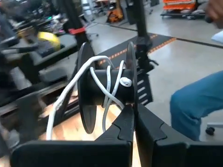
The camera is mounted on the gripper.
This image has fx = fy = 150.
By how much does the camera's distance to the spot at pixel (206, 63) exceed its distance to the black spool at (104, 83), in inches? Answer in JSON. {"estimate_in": 66.2}
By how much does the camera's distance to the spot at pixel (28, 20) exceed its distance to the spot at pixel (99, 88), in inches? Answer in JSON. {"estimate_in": 112.3}
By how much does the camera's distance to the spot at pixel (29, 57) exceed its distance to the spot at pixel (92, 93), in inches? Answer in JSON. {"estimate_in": 32.3}
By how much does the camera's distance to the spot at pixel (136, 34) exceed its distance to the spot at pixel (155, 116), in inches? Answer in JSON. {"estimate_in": 125.9}
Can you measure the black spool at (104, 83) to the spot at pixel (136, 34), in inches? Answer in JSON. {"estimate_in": 132.8}
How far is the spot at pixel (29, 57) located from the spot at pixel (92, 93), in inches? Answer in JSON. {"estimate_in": 38.1}
